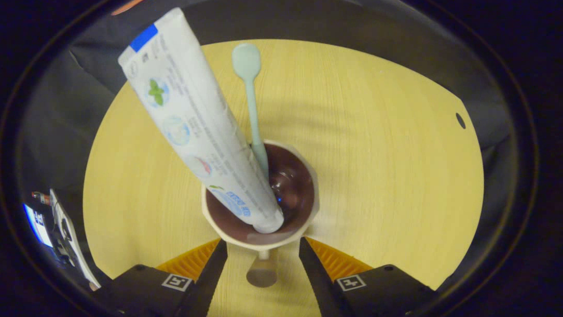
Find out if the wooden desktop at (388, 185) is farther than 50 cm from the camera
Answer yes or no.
no
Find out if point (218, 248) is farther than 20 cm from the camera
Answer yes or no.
no
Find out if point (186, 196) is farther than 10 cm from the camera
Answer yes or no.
yes
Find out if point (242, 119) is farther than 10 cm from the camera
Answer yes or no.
yes
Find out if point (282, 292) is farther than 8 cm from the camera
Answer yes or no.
yes
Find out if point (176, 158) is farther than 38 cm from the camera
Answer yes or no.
no
